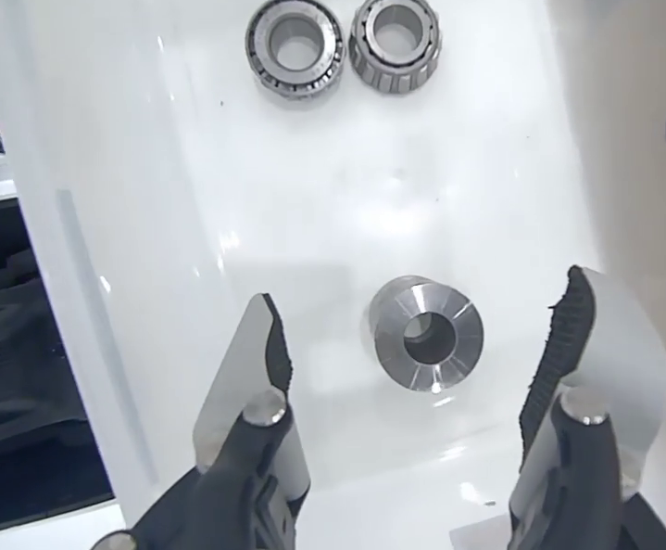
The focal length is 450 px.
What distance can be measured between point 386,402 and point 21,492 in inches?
19.26

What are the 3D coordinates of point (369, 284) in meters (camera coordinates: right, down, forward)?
(0.015, 0.004, 0.196)

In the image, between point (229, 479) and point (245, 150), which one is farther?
point (245, 150)

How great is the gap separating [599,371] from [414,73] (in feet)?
0.464

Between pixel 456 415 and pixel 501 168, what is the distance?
0.114 m

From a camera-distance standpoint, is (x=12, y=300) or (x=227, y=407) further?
(x=12, y=300)

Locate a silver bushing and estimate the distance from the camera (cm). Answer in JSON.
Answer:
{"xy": [430, 353], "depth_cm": 14.7}

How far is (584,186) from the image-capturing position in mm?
185

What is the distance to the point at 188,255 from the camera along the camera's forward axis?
19.7 centimetres

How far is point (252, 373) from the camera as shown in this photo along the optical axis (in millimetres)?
100

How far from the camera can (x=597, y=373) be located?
0.081 metres

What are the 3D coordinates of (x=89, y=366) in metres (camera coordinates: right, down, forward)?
(-0.054, 0.021, 0.106)

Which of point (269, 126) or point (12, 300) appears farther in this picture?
point (12, 300)

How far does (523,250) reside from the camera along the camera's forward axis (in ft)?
0.625

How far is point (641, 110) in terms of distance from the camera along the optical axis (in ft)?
0.481

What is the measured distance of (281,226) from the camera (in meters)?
0.196

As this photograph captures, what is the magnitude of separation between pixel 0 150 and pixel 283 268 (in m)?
0.371

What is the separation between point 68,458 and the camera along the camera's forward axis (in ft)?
1.779
